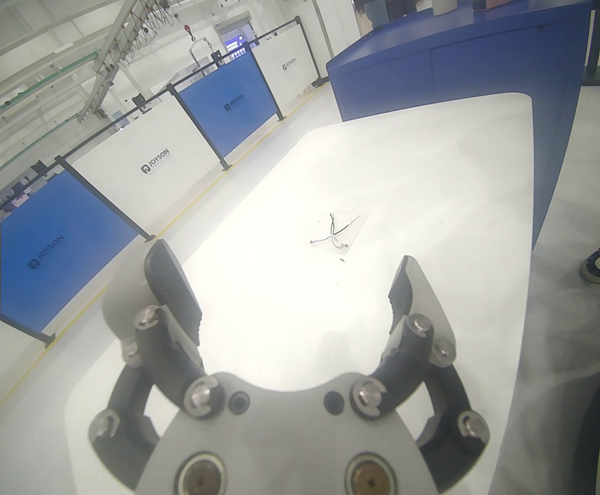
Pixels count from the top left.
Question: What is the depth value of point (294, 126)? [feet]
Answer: 10.6 feet

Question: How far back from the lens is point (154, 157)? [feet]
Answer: 8.6 feet

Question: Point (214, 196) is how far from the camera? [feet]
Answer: 9.1 feet

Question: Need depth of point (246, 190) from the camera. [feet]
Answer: 8.1 feet

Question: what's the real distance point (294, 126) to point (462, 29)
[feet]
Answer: 10.0 feet

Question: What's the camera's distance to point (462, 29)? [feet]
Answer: 1.5 feet

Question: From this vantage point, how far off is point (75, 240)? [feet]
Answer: 7.3 feet

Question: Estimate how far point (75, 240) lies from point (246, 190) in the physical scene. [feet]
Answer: 6.1 feet

